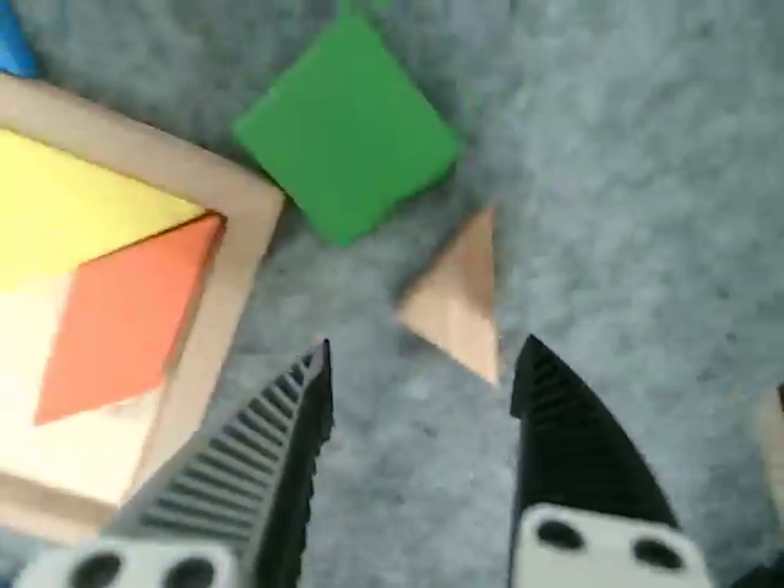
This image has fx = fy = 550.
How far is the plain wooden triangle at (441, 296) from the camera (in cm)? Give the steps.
Physical size: about 2.2 cm
Endpoints: (400, 298), (494, 295)
Size in pixels = sqrt((494 - 400)^2 + (298 - 295)^2) = 94 px
Depth = focal length * physical size / size in pixels = 550 * 2.2 / 94 = 12.9 cm
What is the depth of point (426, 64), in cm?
11.6
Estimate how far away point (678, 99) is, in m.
0.120
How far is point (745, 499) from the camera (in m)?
0.168
